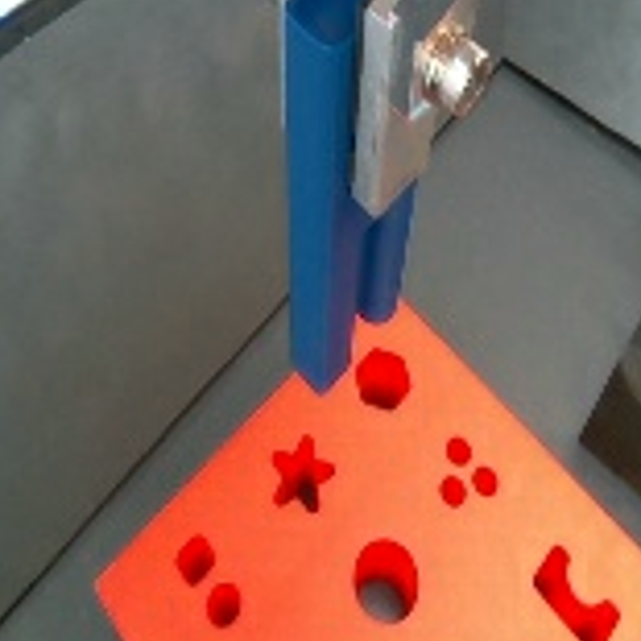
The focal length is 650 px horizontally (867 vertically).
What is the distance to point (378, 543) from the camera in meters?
0.373

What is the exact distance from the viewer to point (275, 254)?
1.604 feet

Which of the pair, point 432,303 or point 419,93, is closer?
point 419,93

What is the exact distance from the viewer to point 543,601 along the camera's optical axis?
356mm

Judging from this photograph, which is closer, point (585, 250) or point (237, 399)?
point (237, 399)

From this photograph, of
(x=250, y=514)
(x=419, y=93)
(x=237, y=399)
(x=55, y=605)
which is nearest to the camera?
(x=419, y=93)

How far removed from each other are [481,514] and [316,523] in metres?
0.095

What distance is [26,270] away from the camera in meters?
0.389

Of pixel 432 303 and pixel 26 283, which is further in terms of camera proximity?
pixel 432 303

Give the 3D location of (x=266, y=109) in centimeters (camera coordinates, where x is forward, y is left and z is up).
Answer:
(47.9, 4.0, 11.9)

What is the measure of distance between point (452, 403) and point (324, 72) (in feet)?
1.005

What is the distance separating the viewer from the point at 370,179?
0.431ft

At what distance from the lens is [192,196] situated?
44.9cm

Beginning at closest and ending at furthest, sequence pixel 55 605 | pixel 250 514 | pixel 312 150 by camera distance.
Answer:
pixel 312 150, pixel 250 514, pixel 55 605

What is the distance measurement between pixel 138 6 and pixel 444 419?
0.934 feet

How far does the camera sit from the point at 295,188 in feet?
0.487

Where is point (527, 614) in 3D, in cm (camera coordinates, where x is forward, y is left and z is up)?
(35.3, -11.0, -11.7)

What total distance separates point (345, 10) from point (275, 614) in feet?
0.925

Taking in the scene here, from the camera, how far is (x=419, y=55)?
4.37 inches

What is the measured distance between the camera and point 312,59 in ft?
0.402

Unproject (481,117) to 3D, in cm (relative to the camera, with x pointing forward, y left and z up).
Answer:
(59.7, -15.0, 14.2)

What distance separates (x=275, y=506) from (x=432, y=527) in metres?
0.090

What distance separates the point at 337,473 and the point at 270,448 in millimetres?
41
